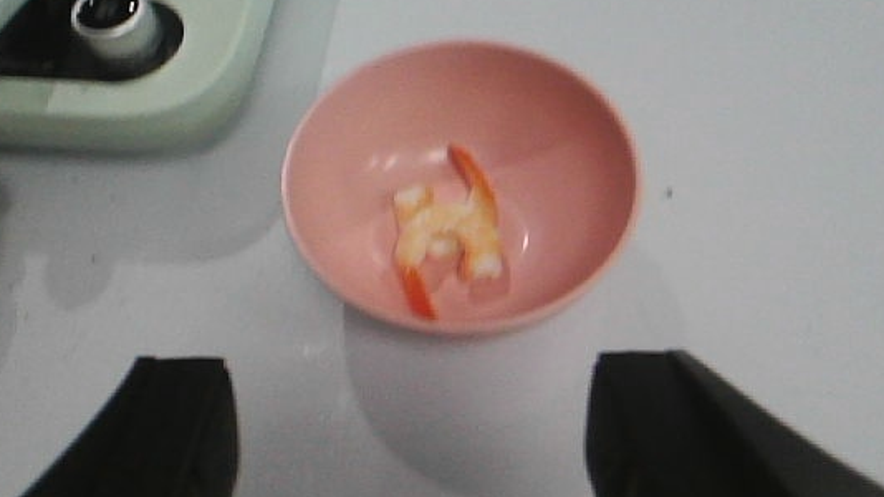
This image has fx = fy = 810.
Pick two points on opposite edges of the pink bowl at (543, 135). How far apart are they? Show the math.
Actual span ≈ 13.4 cm
Opposite edges: (282, 187), (638, 187)
Apparent span = 638 - 282 = 356 px
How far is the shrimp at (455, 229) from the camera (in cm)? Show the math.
Actual span ≈ 4.1 cm
Opposite edges: (400, 236), (497, 224)
Apparent span = √((497 - 400)² + (236 - 224)²) = 98 px
Distance from the camera = focal length × actual span / apparent span = 810 × 4.1 / 98 = 33.9 cm
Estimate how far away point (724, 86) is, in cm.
39.0
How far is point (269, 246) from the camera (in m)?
0.367
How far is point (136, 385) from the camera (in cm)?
10.3
